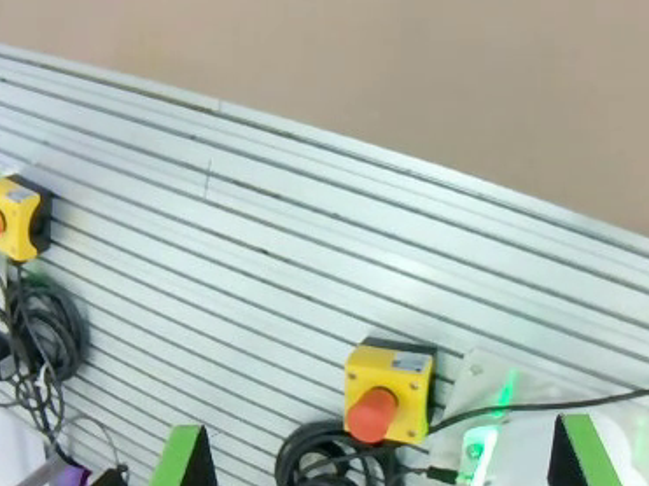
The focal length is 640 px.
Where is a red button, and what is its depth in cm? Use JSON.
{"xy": [369, 416], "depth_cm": 52.0}
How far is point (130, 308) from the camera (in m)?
0.708
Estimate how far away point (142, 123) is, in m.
0.622
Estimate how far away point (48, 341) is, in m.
0.750
